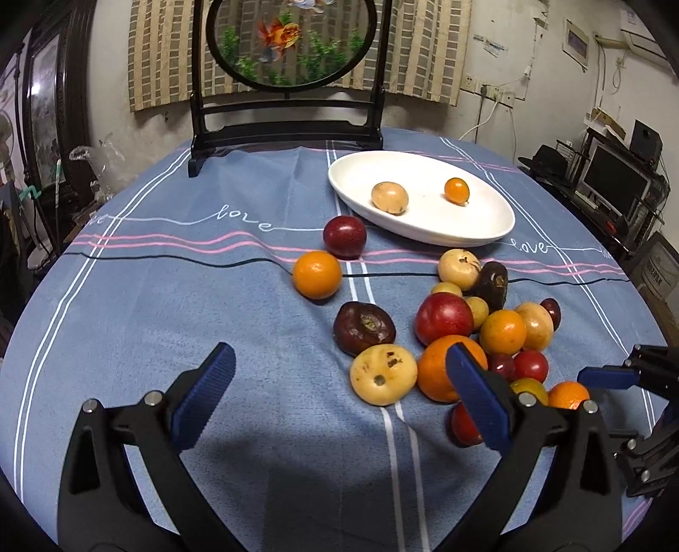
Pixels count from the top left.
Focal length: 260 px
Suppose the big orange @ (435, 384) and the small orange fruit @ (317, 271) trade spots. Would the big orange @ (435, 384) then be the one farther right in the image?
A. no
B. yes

A

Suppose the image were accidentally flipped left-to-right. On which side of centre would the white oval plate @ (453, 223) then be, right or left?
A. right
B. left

B

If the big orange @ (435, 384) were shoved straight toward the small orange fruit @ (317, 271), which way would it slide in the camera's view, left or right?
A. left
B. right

A

